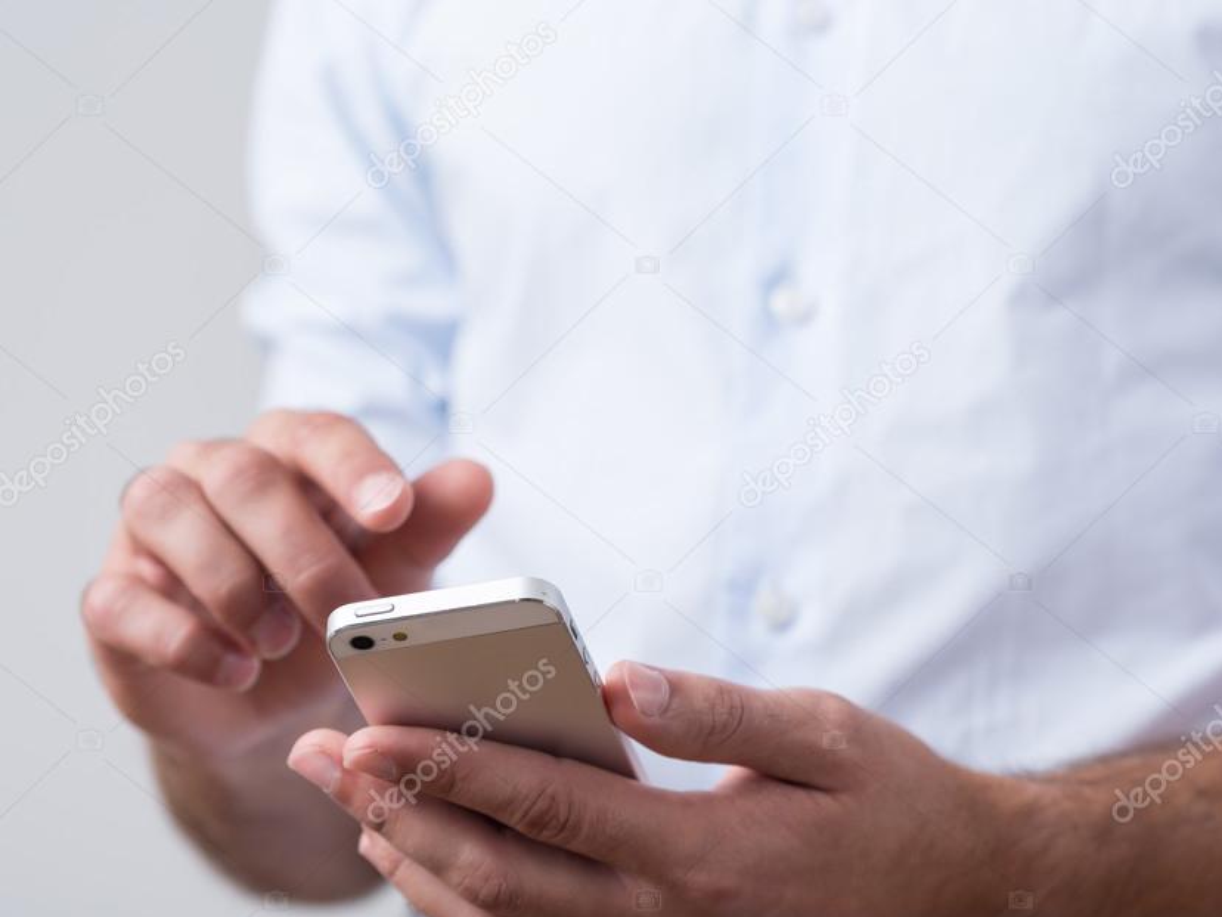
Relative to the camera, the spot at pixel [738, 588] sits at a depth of 68.5 cm.
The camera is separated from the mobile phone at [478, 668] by 52.3 cm.
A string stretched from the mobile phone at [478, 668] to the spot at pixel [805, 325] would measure 20.7 cm.
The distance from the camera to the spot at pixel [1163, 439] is 67.0 cm.
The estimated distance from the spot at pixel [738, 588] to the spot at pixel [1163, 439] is 14.2 cm.
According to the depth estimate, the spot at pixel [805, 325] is 68.6 cm from the camera.
